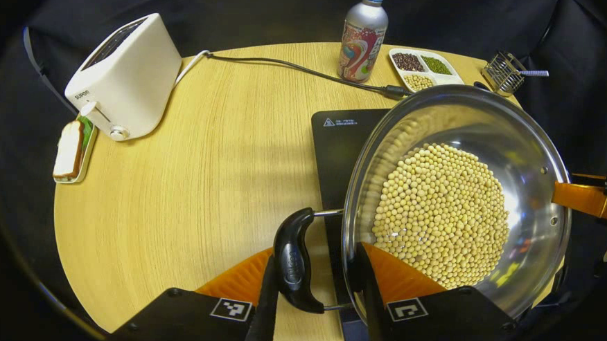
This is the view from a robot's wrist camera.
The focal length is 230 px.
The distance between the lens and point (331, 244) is 176 millimetres.
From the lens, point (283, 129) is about 228 millimetres away.
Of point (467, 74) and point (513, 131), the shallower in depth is point (513, 131).
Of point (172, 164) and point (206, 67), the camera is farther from point (206, 67).
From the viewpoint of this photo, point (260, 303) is 83 millimetres away.
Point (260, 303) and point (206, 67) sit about 330 millimetres from each other.
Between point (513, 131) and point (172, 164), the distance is 366 millimetres.
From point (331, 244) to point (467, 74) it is 388 millimetres.
